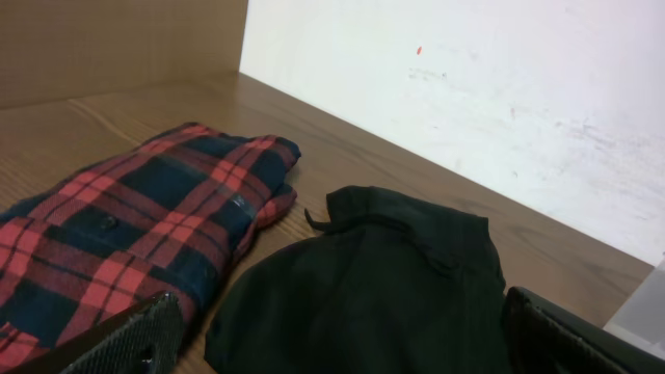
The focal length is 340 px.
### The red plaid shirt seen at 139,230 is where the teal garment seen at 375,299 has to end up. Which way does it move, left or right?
Left.

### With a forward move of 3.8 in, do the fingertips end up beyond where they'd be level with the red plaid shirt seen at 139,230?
No.

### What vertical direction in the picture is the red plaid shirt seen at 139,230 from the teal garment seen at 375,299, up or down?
Up.

